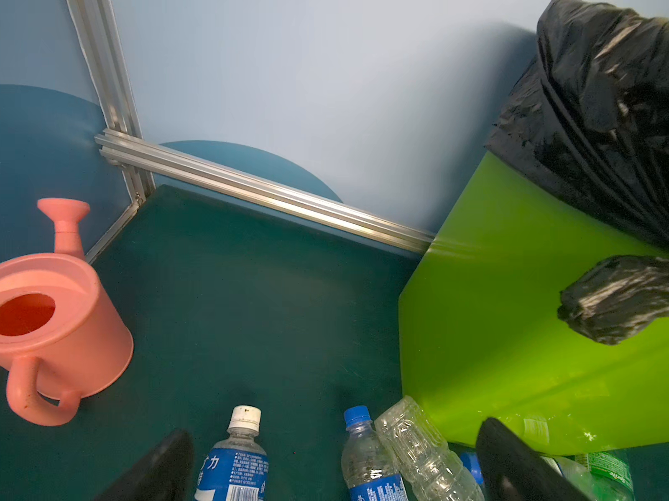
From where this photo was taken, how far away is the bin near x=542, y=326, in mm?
About 194mm
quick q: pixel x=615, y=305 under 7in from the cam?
Yes
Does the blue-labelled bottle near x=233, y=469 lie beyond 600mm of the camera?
No
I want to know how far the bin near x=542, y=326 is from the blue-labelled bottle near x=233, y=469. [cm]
About 27.3cm
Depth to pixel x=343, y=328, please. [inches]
About 16.5in
